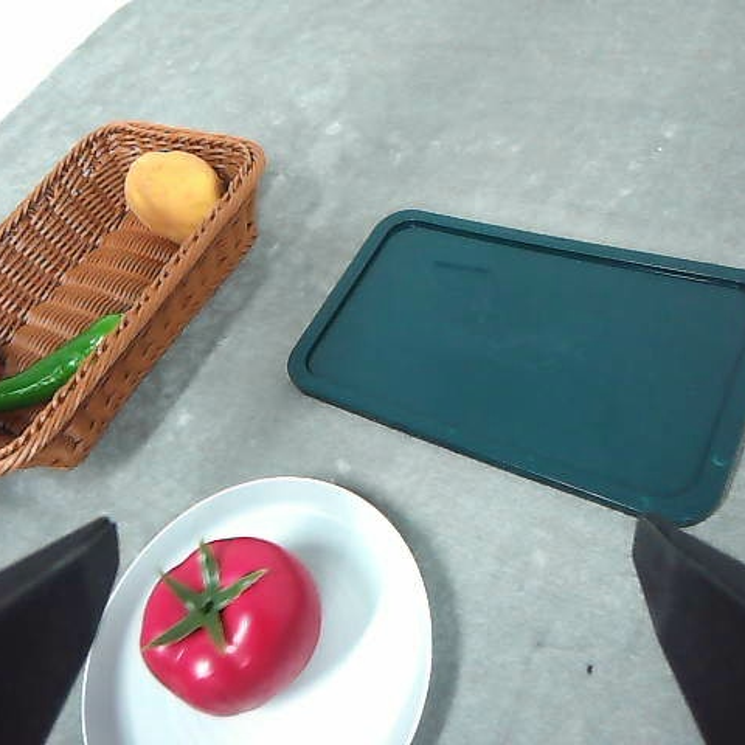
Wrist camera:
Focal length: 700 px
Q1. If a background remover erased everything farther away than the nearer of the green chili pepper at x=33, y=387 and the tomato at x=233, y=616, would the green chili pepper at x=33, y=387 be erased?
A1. yes

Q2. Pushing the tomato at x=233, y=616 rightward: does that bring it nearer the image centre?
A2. yes

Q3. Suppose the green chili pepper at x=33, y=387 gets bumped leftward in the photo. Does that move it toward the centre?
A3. no

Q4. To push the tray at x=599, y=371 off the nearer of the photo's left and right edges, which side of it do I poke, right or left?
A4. left

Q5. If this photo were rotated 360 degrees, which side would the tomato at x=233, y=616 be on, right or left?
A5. left

